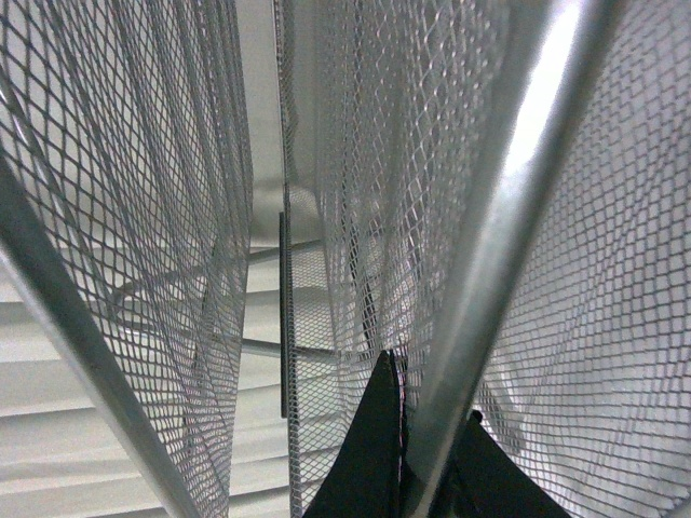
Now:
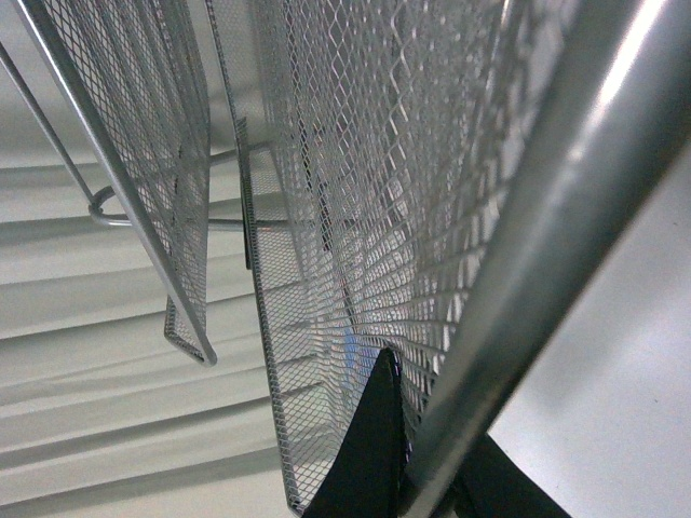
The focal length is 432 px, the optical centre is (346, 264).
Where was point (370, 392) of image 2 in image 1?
on the gripper
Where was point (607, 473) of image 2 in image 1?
out of view
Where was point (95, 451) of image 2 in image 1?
out of view
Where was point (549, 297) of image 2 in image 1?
on the gripper
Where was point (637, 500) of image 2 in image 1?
out of view
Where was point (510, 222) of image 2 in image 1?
moved
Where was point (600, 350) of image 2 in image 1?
out of view
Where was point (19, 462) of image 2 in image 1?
out of view
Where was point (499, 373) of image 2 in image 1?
on the gripper
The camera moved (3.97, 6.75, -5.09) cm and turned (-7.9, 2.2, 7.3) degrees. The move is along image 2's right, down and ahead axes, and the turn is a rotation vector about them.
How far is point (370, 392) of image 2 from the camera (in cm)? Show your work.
In image 1: it moves with the camera, so can't triangulate
Estimated depth ~ 8.1 cm
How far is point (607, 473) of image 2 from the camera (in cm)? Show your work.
In image 1: out of view, so can't triangulate
Estimated depth ~ 15.5 cm
